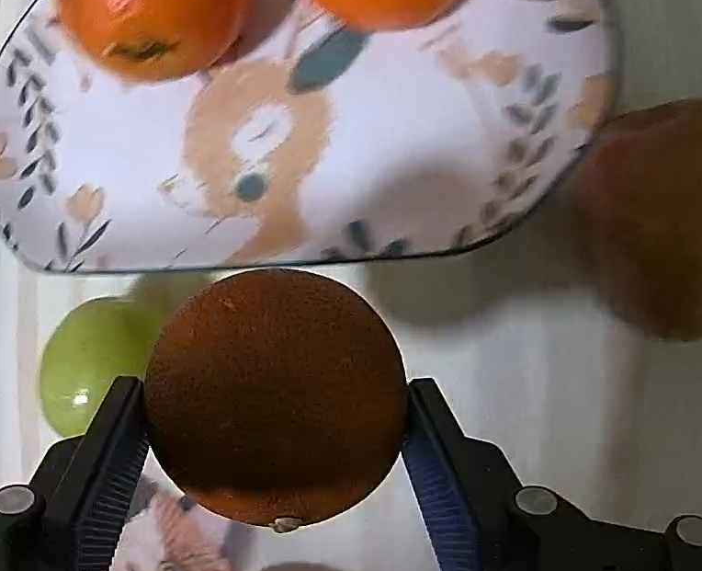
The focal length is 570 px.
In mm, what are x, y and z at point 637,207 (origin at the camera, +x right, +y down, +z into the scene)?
(65, -16, 116)

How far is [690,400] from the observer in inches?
6.31

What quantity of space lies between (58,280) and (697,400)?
26.3 cm

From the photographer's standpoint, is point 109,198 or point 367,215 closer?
point 367,215

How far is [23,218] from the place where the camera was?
218mm

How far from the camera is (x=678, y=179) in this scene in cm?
11.0

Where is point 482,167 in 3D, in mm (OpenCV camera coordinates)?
(42, -36, 173)

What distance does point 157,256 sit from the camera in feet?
0.63

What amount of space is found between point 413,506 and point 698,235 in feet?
0.41

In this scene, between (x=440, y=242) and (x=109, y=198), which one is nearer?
(x=440, y=242)

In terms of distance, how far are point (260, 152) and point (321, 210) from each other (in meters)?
0.04

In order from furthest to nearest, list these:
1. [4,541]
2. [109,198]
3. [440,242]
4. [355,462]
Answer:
[109,198]
[440,242]
[355,462]
[4,541]

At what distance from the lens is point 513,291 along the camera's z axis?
0.18 metres

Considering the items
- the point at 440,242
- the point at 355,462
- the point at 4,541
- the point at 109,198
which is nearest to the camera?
the point at 4,541

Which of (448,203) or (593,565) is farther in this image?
(448,203)

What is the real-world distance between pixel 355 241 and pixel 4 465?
220 millimetres

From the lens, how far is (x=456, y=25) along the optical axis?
0.18 meters

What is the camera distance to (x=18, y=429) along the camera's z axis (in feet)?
0.79

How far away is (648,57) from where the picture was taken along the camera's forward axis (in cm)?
16.8

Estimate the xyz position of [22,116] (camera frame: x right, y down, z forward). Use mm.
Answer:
(-155, -80, 231)

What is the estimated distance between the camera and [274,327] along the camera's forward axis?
0.09 meters

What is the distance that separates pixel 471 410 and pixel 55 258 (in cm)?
16.8

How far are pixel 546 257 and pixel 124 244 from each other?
0.15m
